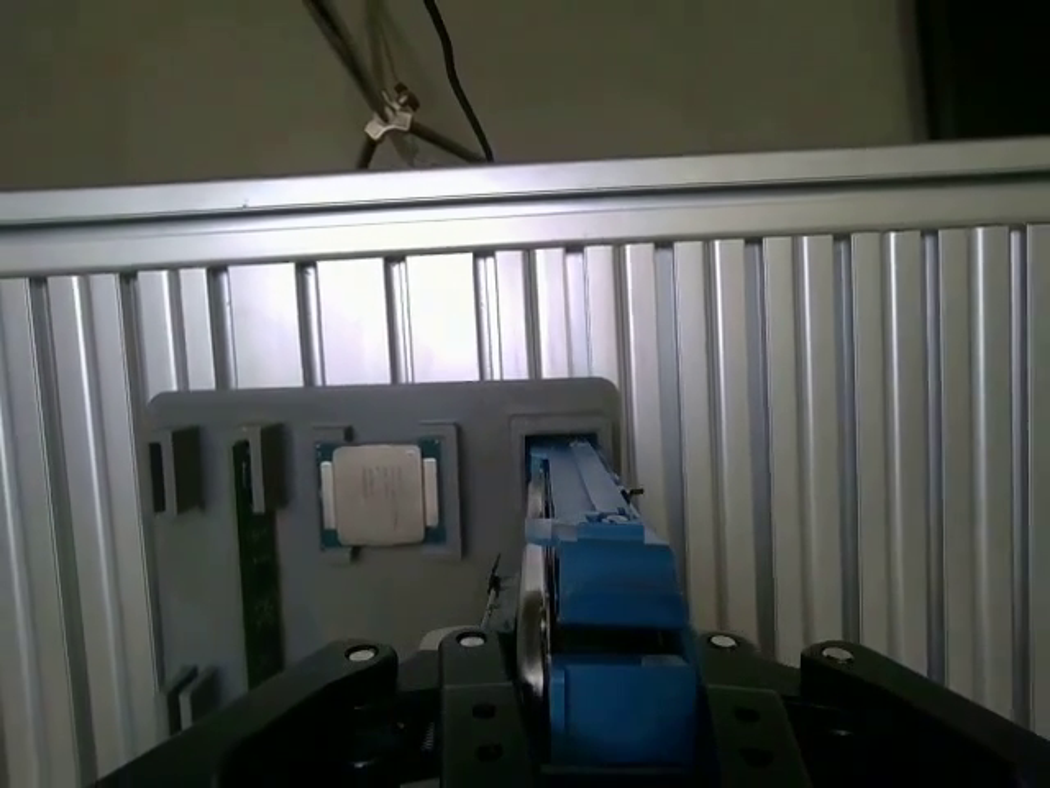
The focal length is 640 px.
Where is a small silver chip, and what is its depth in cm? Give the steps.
Location: (373, 493)
Edge pixels: (378, 444), (378, 545)
Apparent size = 545 - 444 = 101 px
Actual size ~ 4.3 cm
Distance from the camera = focal length * actual size / apparent size = 640 * 4.3 / 101 = 27.2 cm
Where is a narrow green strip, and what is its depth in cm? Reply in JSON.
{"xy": [250, 577], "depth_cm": 26.3}
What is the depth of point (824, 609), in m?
0.295
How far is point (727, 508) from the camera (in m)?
0.292
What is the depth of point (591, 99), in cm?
102.9
